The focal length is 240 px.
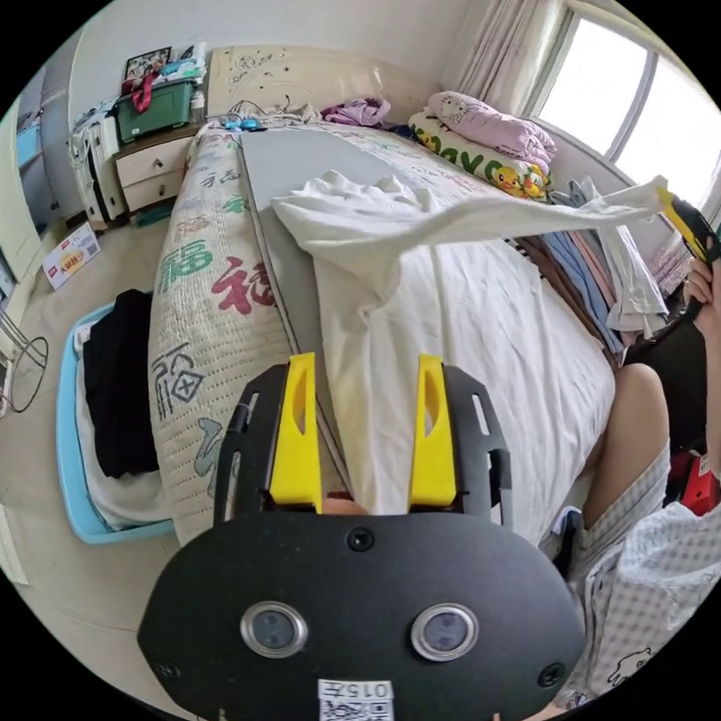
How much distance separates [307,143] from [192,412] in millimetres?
1011

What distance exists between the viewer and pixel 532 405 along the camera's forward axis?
0.224m

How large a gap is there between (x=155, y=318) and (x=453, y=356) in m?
0.355

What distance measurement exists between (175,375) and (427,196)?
0.569 metres

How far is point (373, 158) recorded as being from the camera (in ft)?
2.140

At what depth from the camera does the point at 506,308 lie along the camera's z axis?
29.9cm

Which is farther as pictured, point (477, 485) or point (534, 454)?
point (534, 454)

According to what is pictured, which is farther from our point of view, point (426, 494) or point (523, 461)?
point (523, 461)

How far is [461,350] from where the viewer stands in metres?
0.247

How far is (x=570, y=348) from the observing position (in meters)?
0.296

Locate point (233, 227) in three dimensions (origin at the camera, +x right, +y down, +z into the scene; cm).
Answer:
(-21.0, -21.5, 32.6)

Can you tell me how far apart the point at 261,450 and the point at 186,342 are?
0.204m

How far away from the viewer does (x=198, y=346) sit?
0.208 m

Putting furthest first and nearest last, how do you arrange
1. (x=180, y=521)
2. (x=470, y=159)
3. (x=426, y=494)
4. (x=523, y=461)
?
(x=470, y=159) → (x=523, y=461) → (x=180, y=521) → (x=426, y=494)

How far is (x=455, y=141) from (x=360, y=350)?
5.177 ft

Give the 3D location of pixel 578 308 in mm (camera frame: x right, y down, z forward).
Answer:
(482, -109, 391)

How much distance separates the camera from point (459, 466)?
6.8 centimetres

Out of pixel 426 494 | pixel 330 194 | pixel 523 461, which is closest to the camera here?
pixel 426 494

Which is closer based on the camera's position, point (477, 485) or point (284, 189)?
point (477, 485)

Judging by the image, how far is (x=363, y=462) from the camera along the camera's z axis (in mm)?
171

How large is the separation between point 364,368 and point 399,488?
0.104 meters

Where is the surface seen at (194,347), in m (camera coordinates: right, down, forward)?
(-0.165, -0.011, 0.207)

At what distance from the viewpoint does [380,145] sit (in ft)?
2.892
